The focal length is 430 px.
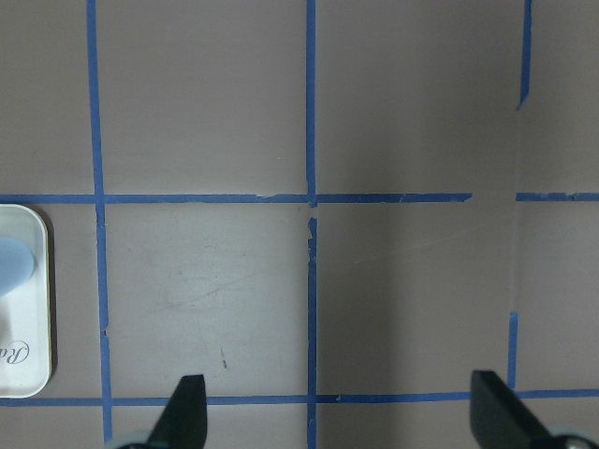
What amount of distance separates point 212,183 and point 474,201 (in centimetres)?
30.3

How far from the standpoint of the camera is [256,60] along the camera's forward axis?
1.587ft

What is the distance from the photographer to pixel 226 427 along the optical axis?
521 millimetres

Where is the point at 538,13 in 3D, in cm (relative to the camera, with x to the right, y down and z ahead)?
(26.6, -23.9, 48.8)

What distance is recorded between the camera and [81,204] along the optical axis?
0.49 metres

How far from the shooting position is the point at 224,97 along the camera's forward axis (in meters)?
0.49

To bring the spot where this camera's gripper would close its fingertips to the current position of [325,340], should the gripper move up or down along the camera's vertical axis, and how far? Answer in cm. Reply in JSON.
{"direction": "down", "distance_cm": 8.1}

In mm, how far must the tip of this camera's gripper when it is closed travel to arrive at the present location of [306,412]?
400

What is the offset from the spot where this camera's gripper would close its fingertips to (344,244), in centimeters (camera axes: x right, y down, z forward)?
(3.6, -3.4, 34.5)

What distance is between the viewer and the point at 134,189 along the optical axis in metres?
0.49

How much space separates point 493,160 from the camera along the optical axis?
50.2 cm

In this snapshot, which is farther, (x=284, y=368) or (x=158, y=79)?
(x=284, y=368)

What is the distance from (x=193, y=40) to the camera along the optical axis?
480mm

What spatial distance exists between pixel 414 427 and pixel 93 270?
42.6cm

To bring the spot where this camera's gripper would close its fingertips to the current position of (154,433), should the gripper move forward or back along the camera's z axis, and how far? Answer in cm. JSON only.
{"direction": "back", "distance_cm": 4.9}

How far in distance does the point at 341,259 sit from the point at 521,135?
25.4cm

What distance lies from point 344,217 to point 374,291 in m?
0.10

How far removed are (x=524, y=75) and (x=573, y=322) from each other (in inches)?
11.81

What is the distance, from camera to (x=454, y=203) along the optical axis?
50.5 cm

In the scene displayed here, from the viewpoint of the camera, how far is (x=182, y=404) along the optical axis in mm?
124

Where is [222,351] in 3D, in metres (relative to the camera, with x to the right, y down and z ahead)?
(-0.096, 0.151, 0.513)

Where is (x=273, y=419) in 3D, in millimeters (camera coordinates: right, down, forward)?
(-36, 236, 522)

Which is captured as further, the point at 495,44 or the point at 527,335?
the point at 527,335

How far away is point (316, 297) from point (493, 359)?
22.8 cm
